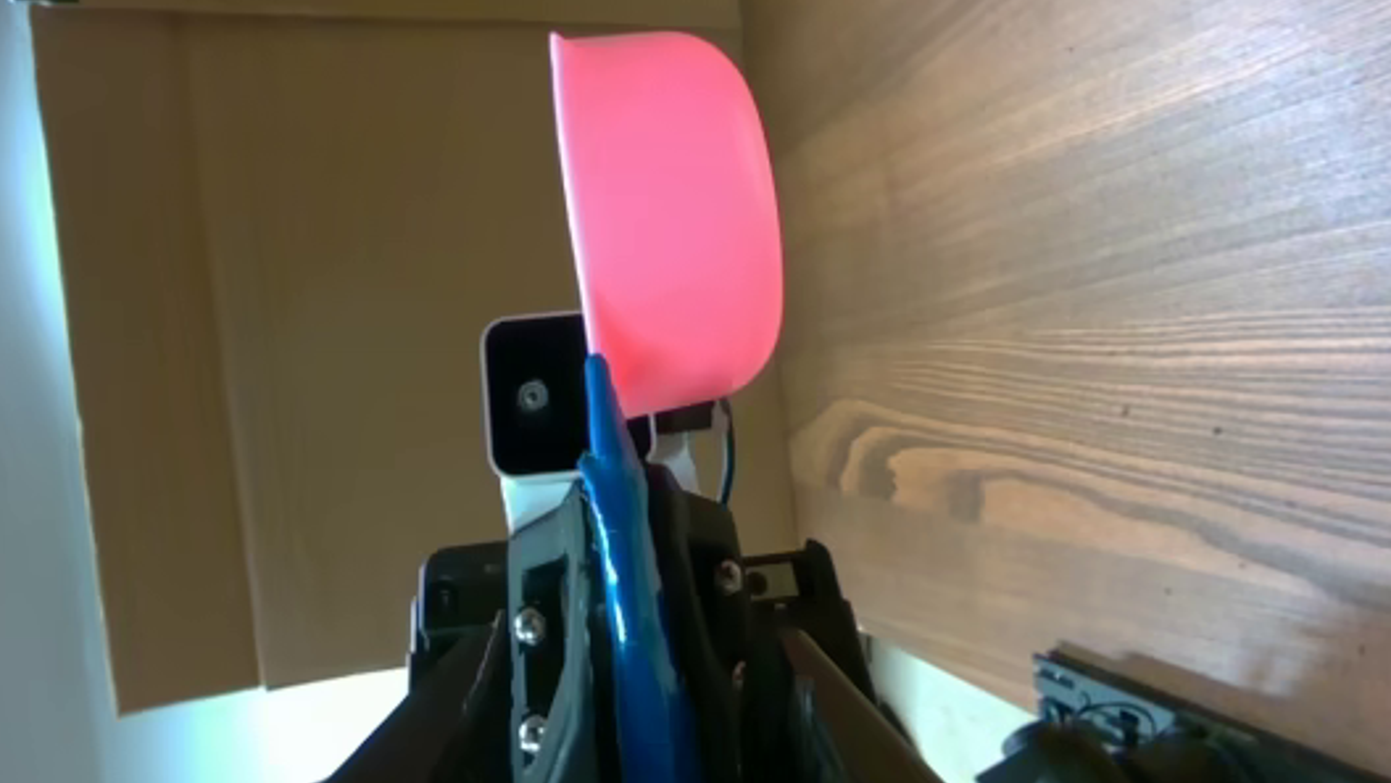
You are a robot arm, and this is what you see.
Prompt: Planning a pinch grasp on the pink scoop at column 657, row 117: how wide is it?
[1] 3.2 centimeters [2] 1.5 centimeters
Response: [1] 3.2 centimeters

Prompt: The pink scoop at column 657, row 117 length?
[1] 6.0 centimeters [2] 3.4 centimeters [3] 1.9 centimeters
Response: [1] 6.0 centimeters

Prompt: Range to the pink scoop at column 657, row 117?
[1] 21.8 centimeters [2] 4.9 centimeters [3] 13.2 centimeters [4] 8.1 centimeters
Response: [3] 13.2 centimeters

